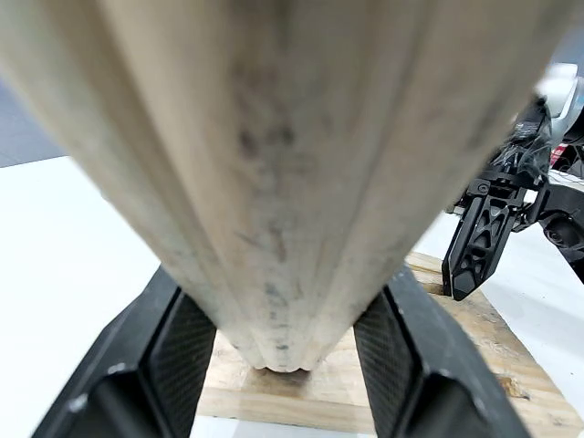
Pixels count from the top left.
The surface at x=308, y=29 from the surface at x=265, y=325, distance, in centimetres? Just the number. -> 6.2
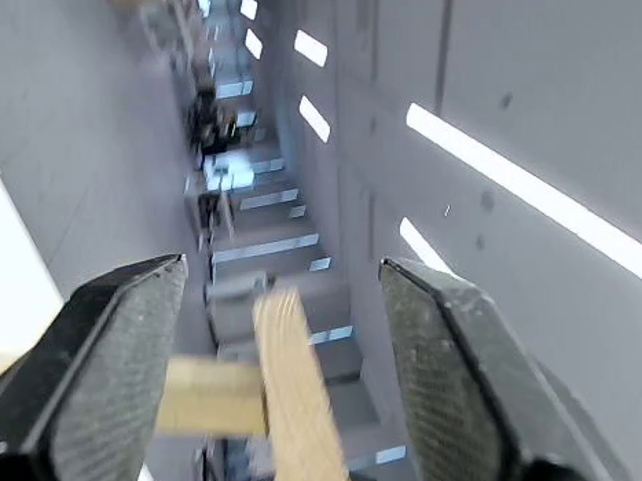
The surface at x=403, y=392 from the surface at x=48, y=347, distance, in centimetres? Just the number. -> 6.6
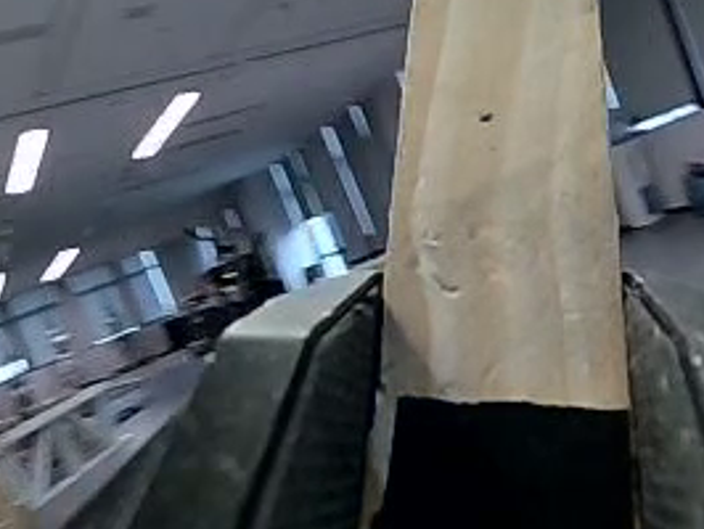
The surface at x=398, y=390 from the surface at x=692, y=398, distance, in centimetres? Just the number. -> 3.6
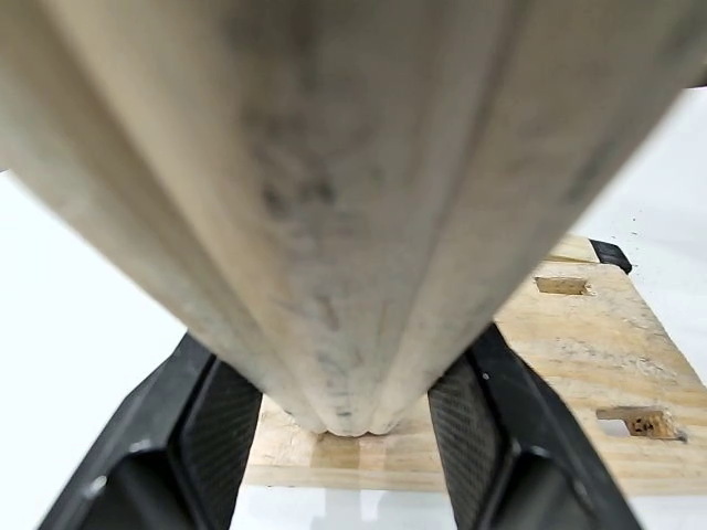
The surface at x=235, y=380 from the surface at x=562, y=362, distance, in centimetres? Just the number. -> 12.0
